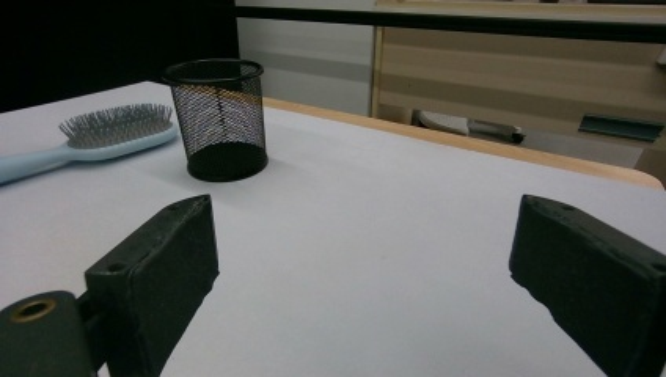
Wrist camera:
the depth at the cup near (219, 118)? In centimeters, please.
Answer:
29.8 centimetres
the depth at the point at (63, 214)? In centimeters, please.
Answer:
27.7 centimetres
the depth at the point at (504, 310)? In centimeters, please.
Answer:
19.8 centimetres
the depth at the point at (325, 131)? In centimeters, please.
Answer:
44.6 centimetres
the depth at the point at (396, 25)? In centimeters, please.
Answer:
106.9 centimetres
